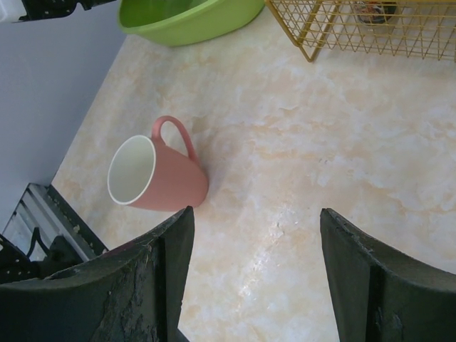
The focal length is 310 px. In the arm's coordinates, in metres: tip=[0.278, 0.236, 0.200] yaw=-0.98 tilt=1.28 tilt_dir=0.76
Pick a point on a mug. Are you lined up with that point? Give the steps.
Mug: pixel (157, 177)
Where the gripper would land if it went straight down: (354, 253)
Offset right in the image ≈ -0.176 m
Offset up in the image ≈ 0.080 m
Image right, in the arm's axes = (cos(yaw), sin(yaw)) = (cos(-0.98), sin(-0.98)) = (0.557, -0.830)
Image up, in the arm's axes = (-sin(yaw), cos(yaw)) = (0.830, 0.557)
Move = offset right · image right + offset up · image up = -0.176 · (0.557, -0.830) + 0.080 · (0.830, 0.557) = (-0.032, 0.191) m
Target = tip + move = (0.278, 0.236) + (-0.032, 0.191) = (0.246, 0.427) m
Distance to move = √((-0.032)² + 0.191²) = 0.194 m
Lined up (within 0.02 m)? 0.194 ≥ 0.02, so no
